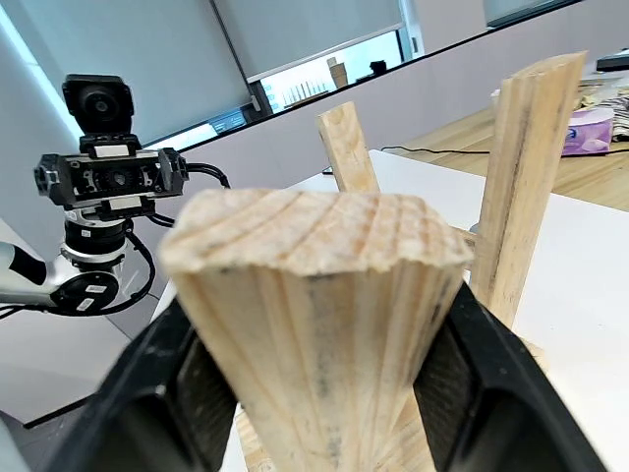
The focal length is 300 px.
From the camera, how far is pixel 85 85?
0.235m

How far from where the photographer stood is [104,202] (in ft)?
0.811

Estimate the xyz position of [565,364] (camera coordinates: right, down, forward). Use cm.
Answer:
(20.2, 9.6, 24.5)

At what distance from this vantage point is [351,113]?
0.164m

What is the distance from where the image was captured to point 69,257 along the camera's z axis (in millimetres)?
347

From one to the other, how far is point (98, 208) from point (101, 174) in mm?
31

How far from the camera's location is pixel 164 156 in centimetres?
25.0

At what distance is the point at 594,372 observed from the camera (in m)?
0.232

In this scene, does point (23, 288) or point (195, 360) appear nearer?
point (195, 360)

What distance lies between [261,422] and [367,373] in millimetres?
29

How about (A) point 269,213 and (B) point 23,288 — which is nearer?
(A) point 269,213

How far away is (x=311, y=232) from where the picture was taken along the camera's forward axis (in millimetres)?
60

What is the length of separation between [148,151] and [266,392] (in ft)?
0.861

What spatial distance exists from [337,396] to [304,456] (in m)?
0.025

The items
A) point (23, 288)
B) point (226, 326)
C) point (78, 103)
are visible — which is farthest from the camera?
point (23, 288)

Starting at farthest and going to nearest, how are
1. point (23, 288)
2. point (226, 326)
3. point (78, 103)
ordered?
point (23, 288)
point (78, 103)
point (226, 326)

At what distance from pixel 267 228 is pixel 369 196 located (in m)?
0.027

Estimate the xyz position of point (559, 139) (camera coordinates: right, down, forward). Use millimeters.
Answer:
(87, -39, 108)

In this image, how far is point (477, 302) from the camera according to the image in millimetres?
65

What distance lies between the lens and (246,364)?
61 millimetres

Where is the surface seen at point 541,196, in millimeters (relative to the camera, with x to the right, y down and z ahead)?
(89, -21, 121)

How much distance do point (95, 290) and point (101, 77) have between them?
0.251 metres

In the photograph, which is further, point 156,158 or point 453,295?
point 156,158
